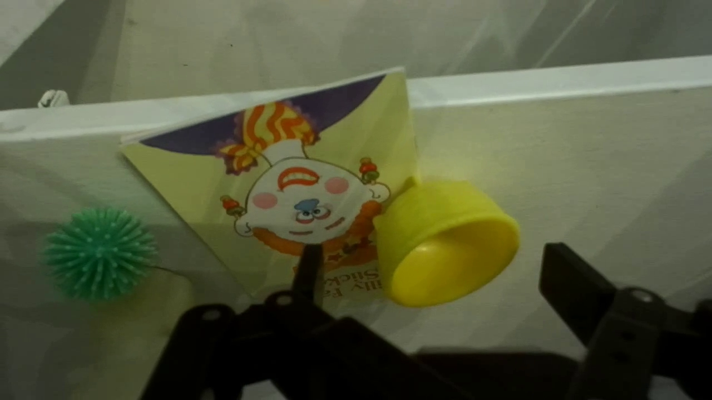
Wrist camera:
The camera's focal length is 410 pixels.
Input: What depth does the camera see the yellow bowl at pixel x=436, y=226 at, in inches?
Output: approx. 5.8 in
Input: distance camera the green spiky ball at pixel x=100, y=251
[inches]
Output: approx. 6.2 in
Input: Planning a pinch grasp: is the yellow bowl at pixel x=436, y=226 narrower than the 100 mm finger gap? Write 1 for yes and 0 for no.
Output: 1
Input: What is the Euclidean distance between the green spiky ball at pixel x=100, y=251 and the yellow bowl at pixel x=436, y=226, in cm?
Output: approx. 12.8 cm
